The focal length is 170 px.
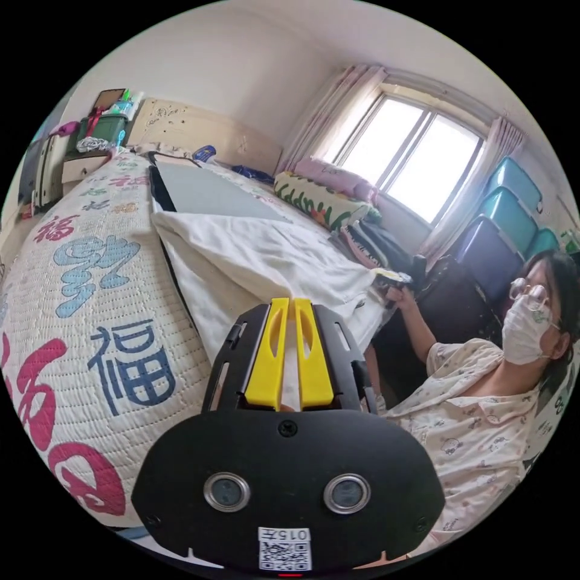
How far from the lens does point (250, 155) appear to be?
204.7 centimetres

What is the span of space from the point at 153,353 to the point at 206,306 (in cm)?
9.2

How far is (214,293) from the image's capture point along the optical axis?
0.231 metres

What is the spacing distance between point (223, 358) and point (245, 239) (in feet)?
1.143

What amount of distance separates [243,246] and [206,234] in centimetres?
8.4

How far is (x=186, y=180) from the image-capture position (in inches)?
24.56

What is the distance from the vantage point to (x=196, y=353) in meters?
0.181

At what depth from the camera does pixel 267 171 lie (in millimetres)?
2410

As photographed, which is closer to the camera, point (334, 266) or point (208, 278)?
point (208, 278)

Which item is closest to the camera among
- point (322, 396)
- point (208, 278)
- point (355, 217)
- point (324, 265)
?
point (322, 396)

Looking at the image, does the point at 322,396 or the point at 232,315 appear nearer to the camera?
the point at 322,396

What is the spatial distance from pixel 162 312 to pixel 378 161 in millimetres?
2718

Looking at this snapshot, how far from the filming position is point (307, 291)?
12.92 inches

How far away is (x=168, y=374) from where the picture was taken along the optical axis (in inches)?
5.70

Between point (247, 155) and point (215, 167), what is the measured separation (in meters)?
0.805

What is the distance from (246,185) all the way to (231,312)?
148.2cm

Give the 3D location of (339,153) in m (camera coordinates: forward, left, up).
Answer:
(1.931, -0.688, 2.110)

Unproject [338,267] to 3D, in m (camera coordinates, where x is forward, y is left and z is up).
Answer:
(0.516, -0.144, 0.091)

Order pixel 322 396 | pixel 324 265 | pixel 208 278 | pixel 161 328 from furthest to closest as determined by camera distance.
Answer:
pixel 324 265 > pixel 208 278 > pixel 161 328 > pixel 322 396

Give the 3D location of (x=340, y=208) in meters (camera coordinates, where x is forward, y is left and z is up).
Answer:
(1.224, -0.382, 0.701)

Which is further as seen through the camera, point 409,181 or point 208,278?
point 409,181

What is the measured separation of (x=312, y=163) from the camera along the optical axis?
1.489 m

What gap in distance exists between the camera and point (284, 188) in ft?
5.006
